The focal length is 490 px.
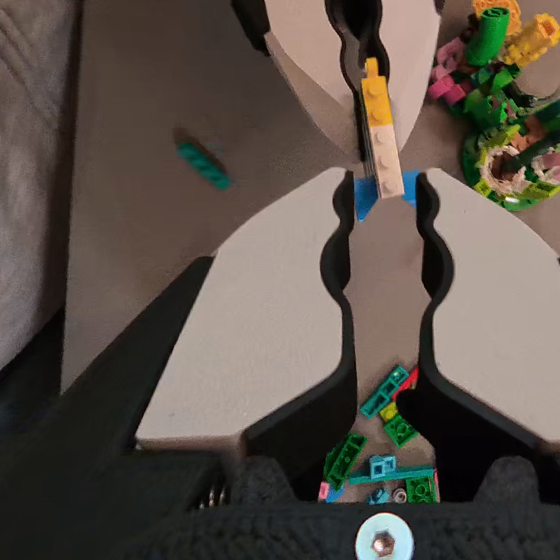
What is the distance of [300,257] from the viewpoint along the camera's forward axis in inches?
3.80

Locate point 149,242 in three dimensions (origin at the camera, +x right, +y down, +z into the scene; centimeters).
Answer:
(-6.6, -2.3, 28.0)

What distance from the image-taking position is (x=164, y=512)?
65 mm

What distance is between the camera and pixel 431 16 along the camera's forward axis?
0.161 meters

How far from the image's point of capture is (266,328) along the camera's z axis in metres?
0.084

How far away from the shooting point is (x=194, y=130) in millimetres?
275

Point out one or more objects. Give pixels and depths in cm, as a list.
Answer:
- teal plate (200, 157): 27.1 cm

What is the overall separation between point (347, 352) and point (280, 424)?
1.5 centimetres

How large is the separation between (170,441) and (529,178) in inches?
10.40

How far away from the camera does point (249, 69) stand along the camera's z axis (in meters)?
0.272

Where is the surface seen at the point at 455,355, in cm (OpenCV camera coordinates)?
(2.7, 1.1, 7.3)

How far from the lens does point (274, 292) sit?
90 mm

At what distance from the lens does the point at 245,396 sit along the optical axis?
75 mm
